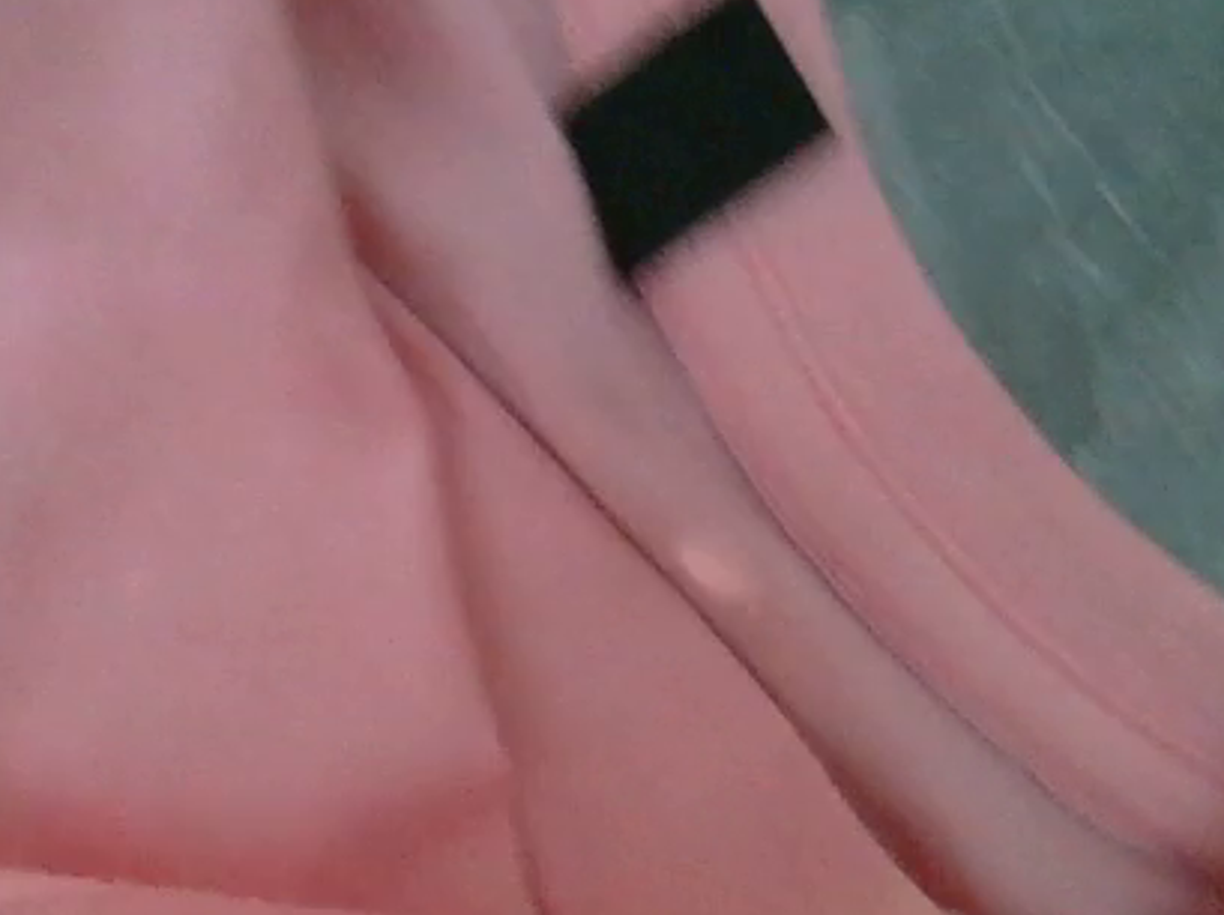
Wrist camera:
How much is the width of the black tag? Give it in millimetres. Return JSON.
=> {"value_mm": 21}
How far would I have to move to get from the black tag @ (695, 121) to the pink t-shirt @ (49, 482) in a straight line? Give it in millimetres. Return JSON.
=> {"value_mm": 67}
